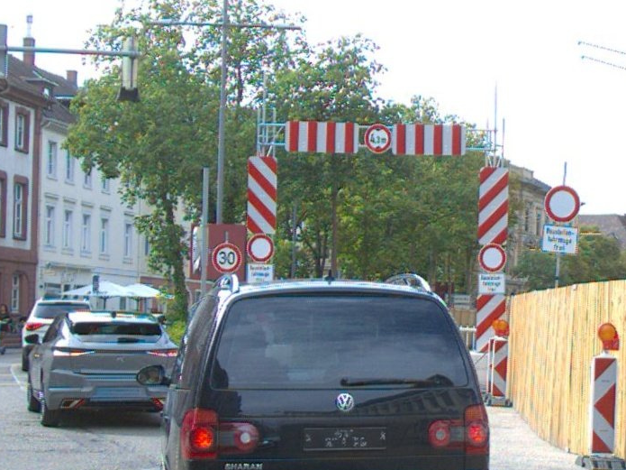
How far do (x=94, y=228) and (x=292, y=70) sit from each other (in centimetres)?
2864

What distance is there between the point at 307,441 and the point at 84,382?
1198 centimetres

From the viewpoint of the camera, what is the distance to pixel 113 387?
61.4 ft

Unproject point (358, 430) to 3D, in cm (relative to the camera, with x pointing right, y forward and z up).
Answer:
(23, 727, -93)

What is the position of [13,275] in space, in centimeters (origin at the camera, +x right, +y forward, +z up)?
(-1348, 6865, -182)

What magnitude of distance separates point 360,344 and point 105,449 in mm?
9854

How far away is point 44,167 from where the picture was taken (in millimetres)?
72208

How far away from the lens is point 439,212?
67.6m

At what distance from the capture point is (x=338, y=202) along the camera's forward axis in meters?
54.8

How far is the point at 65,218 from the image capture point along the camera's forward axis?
74.9 metres

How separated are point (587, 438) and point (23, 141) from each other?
56.0 m

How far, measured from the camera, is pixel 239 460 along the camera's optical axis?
7202 mm

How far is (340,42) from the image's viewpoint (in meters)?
49.9

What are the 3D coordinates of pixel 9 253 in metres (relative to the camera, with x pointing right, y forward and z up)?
(-13.56, 68.07, -0.84)

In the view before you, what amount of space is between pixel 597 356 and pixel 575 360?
87.2 inches

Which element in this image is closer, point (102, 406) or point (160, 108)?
point (102, 406)

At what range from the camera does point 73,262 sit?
7611 centimetres

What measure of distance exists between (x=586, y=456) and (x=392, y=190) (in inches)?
1577

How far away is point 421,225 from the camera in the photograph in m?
62.6
